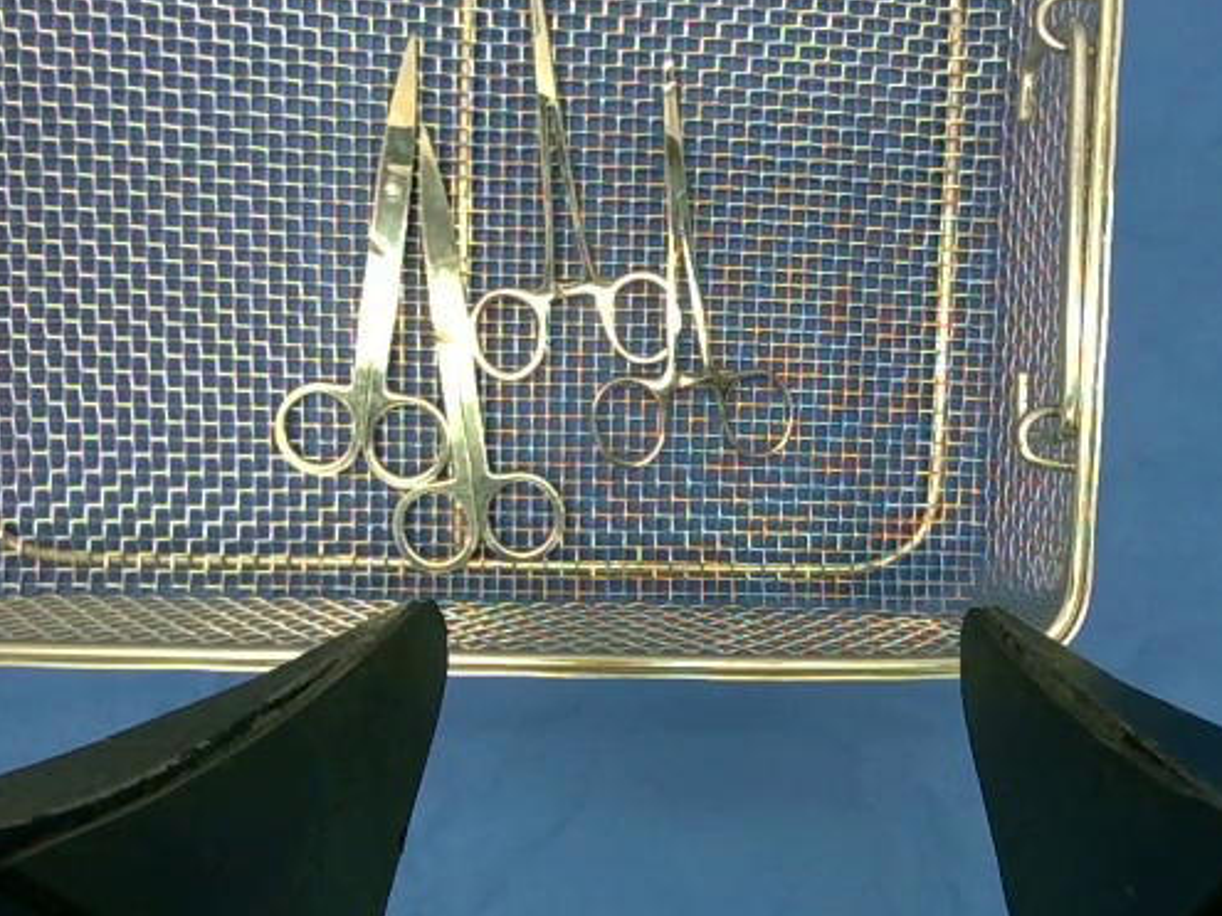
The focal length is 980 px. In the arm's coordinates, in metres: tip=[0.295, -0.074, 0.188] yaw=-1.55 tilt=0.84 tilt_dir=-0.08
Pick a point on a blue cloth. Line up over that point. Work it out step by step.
Blue cloth: pixel (680, 885)
Going straight down, the gripper lands at: (674, 540)
Error right in the image: about 0.002 m
Error up in the image: about -0.117 m
Image right, in the arm's axes = (cos(yaw), sin(yaw)) = (cos(-1.55), sin(-1.55)) = (0.021, -1.000)
Image up, in the arm's axes = (-sin(yaw), cos(yaw)) = (1.000, 0.021)
Move = error right * image right + error up * image up = 0.002 * (0.021, -1.000) + (-0.117) * (1.000, 0.021) = (-0.117, -0.004) m
Target = tip + move = (0.295, -0.074) + (-0.117, -0.004) = (0.178, -0.078) m
Distance to move = sqrt((-0.117)^2 + (-0.004)^2) = 0.117 m
Lined up to begin with (within 0.02 m)? 0.117 >= 0.02, so no
